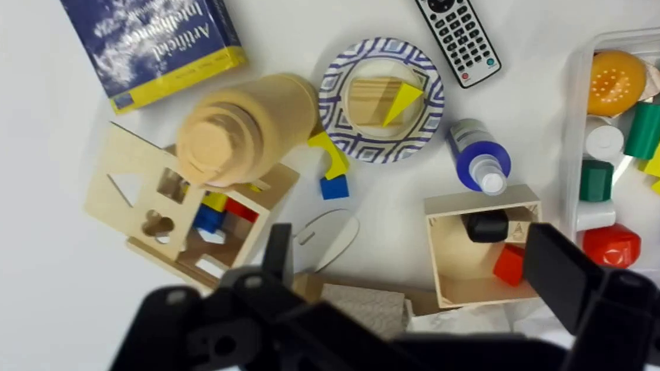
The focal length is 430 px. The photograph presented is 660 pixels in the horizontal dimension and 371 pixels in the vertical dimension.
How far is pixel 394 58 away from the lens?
1.742 ft

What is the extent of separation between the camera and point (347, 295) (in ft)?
1.813

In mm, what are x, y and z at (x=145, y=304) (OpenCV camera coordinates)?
(-45, 29, 104)

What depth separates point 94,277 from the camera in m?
0.730

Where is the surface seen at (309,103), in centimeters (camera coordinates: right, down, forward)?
(-2.5, -9.8, 51.6)

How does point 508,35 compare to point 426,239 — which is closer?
point 508,35

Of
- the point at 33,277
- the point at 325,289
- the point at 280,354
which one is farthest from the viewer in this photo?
the point at 33,277

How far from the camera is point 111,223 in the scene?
52.2cm

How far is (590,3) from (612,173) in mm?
192

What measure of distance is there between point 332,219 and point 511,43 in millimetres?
317

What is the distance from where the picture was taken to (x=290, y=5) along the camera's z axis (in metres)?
0.539

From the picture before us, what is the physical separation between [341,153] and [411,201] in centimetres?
11.7

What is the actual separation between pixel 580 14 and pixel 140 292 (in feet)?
2.444

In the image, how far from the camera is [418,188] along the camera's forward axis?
58.1 centimetres

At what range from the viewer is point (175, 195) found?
505mm

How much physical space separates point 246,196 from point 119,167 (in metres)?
0.159

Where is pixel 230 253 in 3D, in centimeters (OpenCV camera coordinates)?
(-13.7, 9.4, 58.7)

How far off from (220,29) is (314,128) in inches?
6.48

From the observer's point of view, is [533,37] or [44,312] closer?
[533,37]

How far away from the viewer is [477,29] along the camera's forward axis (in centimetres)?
49.6

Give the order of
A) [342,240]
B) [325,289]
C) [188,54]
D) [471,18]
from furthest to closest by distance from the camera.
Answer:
[342,240] → [325,289] → [188,54] → [471,18]

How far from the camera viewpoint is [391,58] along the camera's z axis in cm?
53.3
